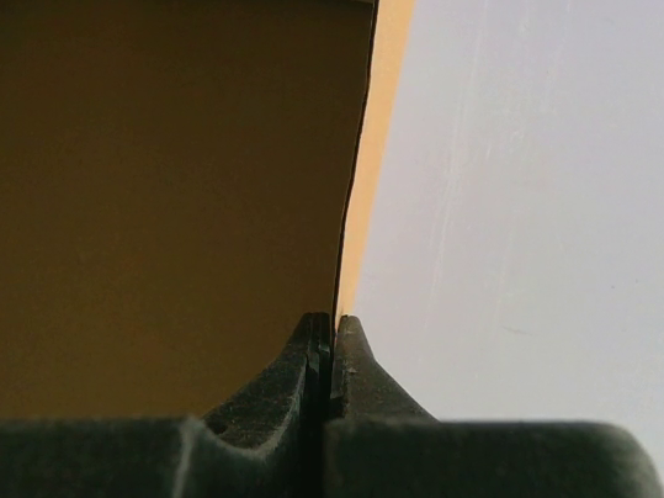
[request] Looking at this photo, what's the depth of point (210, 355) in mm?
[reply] 194
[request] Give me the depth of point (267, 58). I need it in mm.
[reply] 195
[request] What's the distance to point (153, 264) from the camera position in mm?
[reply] 203
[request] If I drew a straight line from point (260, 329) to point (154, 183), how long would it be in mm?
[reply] 70
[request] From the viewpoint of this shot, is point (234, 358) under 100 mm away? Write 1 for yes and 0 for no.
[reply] 0
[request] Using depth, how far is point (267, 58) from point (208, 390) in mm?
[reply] 121
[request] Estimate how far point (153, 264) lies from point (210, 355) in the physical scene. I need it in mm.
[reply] 41
